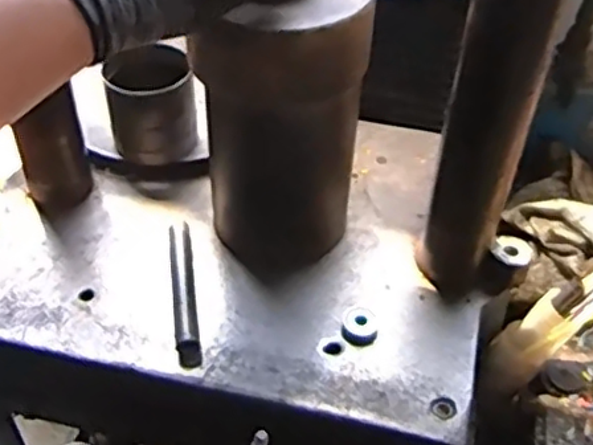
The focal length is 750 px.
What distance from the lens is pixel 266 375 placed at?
0.609m

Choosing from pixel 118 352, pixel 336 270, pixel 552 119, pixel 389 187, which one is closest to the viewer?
pixel 118 352

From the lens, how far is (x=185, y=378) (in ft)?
1.993

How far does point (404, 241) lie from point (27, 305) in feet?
1.140

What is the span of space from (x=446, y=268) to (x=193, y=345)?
0.229 metres

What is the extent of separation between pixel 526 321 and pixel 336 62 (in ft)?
1.013

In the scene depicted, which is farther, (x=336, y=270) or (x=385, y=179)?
(x=385, y=179)

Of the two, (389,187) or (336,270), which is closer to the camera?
(336,270)

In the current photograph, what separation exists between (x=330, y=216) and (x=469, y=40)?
0.696 ft

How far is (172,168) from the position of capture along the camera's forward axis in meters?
0.756

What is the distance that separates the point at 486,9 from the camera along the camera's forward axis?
19.79 inches

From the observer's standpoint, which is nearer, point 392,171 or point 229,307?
point 229,307

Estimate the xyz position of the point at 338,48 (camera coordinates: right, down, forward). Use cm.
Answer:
(3.0, -12.5, 53.8)

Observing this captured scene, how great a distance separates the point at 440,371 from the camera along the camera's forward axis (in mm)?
617

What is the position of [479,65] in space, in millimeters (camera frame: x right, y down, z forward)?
(130, -112, 532)

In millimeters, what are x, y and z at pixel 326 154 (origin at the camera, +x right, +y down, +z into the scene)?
(24, -54, 598)

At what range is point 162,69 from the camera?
0.730m

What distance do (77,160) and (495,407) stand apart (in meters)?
0.462

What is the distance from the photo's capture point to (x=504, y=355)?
0.688m

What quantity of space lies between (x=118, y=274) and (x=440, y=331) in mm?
290

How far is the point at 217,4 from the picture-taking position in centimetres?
47.8

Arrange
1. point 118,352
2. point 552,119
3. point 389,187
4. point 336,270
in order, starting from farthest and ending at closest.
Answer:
point 552,119, point 389,187, point 336,270, point 118,352

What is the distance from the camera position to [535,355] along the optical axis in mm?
680
